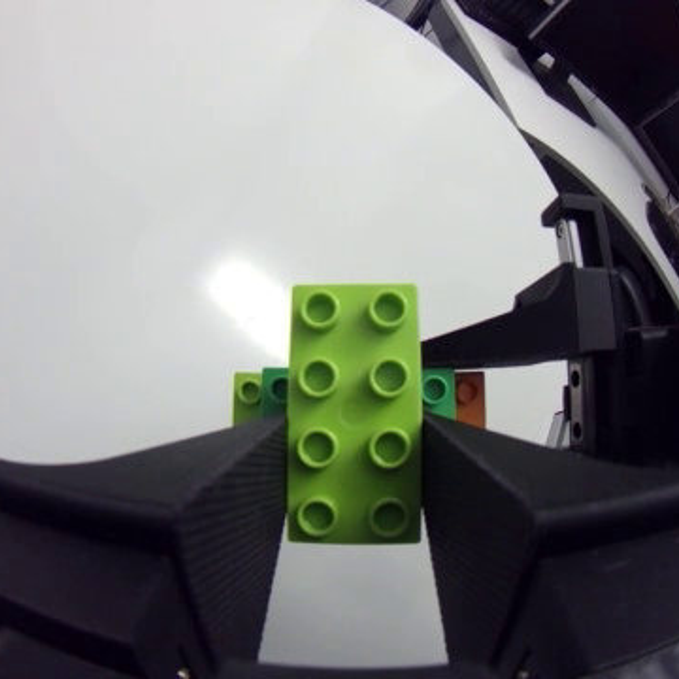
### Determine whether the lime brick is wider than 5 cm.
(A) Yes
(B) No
B

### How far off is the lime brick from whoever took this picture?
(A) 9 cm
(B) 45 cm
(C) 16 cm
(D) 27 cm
A

